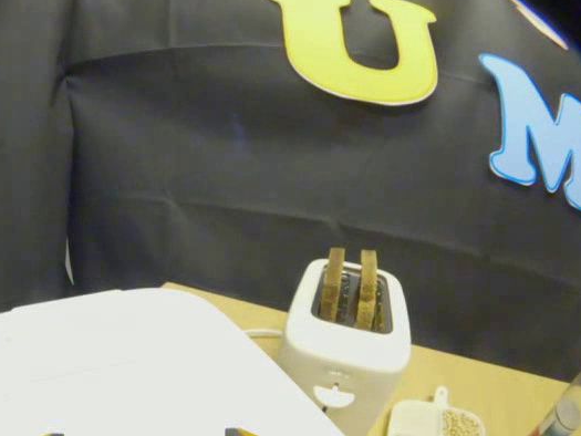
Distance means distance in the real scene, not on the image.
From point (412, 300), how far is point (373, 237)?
6.91 inches

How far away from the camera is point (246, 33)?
2.138 feet

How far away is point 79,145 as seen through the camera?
2.423 feet

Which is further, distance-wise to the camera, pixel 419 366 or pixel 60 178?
pixel 60 178

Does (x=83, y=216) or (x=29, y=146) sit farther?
(x=83, y=216)

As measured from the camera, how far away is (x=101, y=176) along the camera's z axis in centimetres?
74.9

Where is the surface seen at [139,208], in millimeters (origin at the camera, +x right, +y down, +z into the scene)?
(-339, -31, 757)

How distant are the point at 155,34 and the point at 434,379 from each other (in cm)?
94.3

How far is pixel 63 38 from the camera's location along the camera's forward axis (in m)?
0.653

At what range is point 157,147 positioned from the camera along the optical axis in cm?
72.1

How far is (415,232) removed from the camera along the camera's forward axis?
695mm

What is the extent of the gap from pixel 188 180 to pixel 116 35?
0.444 metres

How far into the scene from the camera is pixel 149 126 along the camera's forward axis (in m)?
0.713

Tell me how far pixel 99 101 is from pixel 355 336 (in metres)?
0.761

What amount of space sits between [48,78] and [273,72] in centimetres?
50.6

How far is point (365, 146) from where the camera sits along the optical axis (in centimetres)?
67.7

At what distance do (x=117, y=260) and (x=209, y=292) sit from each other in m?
0.256

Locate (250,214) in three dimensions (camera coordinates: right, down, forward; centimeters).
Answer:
(-8.2, -0.8, 73.1)

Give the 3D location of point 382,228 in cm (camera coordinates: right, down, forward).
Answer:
(18.9, 1.5, 70.5)

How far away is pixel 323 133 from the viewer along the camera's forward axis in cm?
68.2

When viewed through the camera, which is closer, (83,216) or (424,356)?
(424,356)
